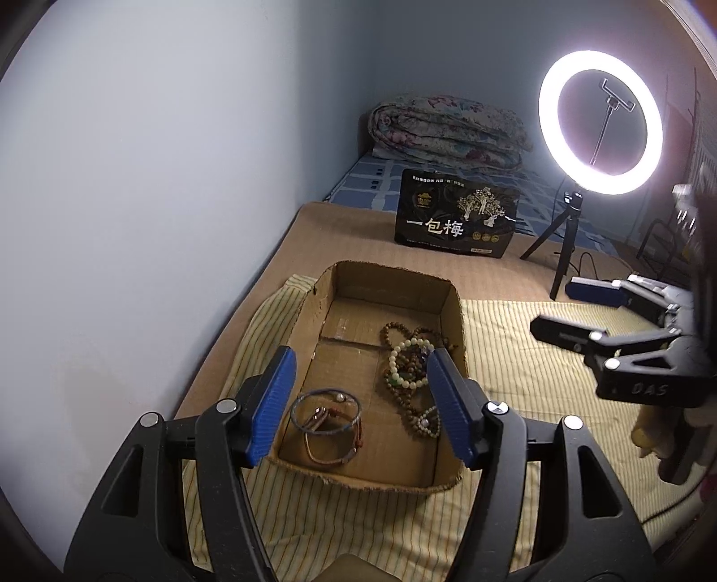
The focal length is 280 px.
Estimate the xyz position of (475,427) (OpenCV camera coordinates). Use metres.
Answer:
(0.033, 0.041, 0.065)

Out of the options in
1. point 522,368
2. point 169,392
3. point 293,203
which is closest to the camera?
point 169,392

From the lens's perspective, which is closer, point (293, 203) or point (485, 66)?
point (293, 203)

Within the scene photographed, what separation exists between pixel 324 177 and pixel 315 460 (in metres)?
0.690

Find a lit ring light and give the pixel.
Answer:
(600,126)

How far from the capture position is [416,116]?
0.955 m

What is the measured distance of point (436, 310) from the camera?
0.370 m

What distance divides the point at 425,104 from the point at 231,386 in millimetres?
1132

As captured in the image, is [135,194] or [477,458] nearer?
[477,458]

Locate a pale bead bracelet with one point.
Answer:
(406, 358)

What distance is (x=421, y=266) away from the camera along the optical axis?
478 millimetres

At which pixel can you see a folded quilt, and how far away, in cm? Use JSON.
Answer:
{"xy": [447, 133], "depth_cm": 98.8}

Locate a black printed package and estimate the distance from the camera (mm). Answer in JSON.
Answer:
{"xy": [457, 220], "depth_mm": 487}

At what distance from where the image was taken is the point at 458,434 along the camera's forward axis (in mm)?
70

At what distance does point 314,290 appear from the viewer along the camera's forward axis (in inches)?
12.58

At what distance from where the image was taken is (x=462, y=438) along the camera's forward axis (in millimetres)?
67

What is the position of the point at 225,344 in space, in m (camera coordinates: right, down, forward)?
(-0.172, 0.079, 0.319)

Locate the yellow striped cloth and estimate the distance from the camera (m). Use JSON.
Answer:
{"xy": [515, 358], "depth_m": 0.324}

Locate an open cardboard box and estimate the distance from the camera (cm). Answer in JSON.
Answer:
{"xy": [451, 323], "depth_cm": 31.6}

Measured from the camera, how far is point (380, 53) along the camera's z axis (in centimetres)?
104.8

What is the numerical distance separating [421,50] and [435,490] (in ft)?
5.295

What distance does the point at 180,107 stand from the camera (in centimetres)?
20.3

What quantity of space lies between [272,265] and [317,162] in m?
0.343
